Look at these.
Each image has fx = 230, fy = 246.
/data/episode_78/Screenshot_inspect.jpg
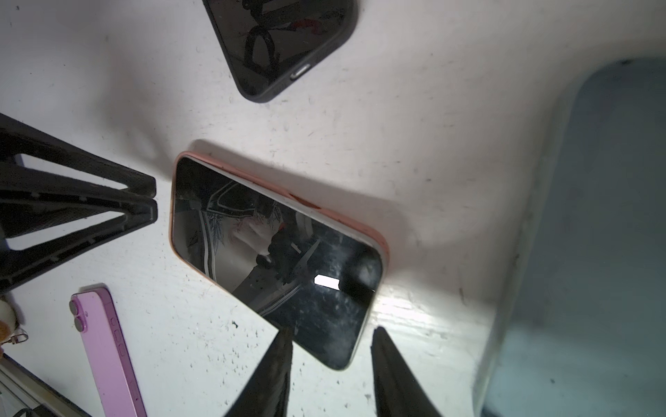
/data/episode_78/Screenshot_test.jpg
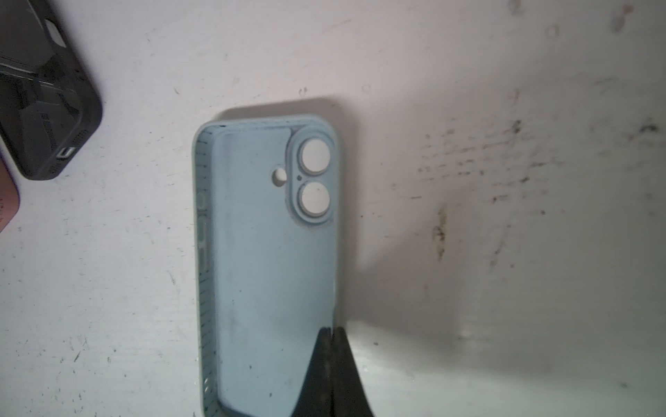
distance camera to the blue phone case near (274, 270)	112mm.
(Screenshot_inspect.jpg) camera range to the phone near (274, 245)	128mm.
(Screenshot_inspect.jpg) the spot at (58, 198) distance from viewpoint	109mm.
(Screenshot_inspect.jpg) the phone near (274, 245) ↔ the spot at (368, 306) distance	57mm.
